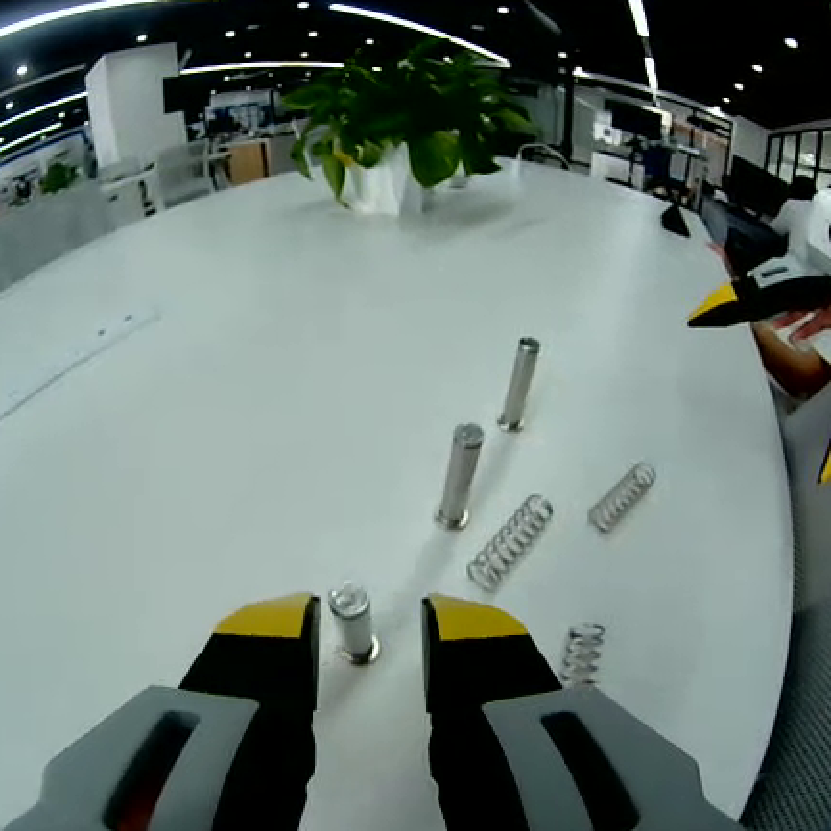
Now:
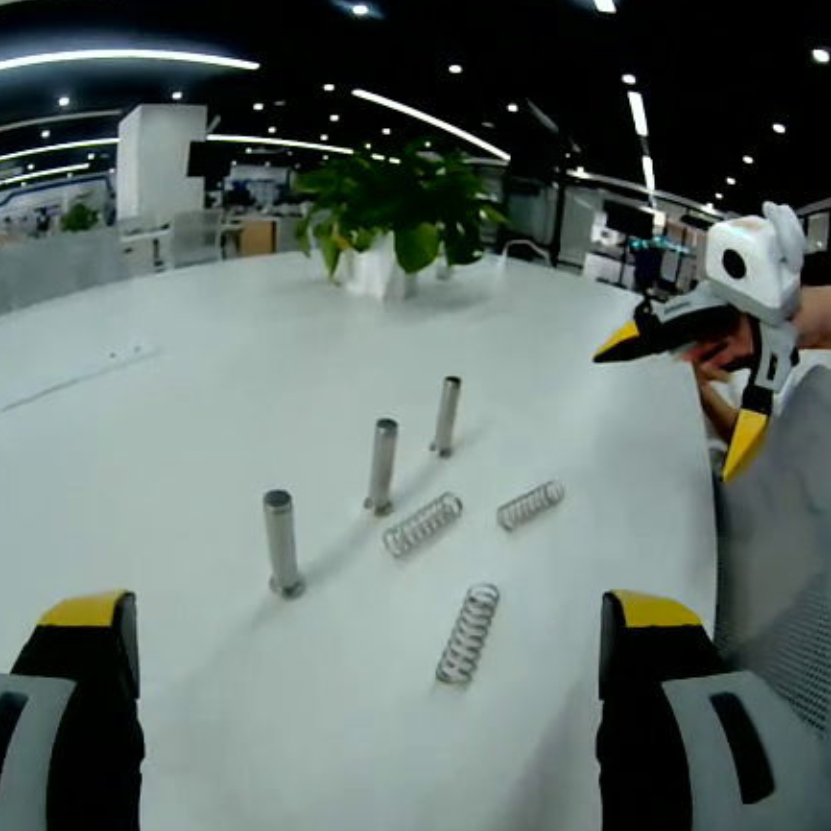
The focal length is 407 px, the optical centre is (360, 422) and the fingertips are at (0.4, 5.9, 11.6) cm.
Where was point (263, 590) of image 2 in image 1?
[330, 658]
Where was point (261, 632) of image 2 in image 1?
[339, 710]
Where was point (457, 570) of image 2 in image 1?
[554, 594]
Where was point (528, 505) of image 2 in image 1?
[621, 498]
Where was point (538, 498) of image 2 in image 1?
[629, 487]
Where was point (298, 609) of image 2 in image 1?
[375, 677]
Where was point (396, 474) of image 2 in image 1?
[473, 481]
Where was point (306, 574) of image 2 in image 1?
[378, 632]
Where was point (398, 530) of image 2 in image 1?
[484, 560]
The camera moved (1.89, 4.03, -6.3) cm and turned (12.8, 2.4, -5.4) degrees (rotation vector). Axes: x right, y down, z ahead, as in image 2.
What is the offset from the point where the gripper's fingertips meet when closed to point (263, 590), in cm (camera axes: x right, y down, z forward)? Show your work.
Same point in image 1: (330, 658)
Lens distortion: too large to triangulate
Estimated depth ~ 18.2 cm
Right of the camera ~ -4.7 cm
Down from the camera ~ 8.2 cm
Offset = (right, down, depth) - fingertips = (-4.7, 8.2, 18.2) - (0.4, 5.9, 11.6) = (-5.1, 2.3, 6.6) cm
Between the fingers? no
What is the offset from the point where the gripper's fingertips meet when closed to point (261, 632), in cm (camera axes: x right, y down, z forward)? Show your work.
Same point in image 1: (339, 710)
Lens distortion: too large to triangulate
Estimated depth ~ 16.1 cm
Right of the camera ~ -4.4 cm
Down from the camera ~ 9.4 cm
Offset = (right, down, depth) - fingertips = (-4.4, 9.4, 16.1) - (0.4, 5.9, 11.6) = (-4.8, 3.5, 4.5) cm
Between the fingers? no
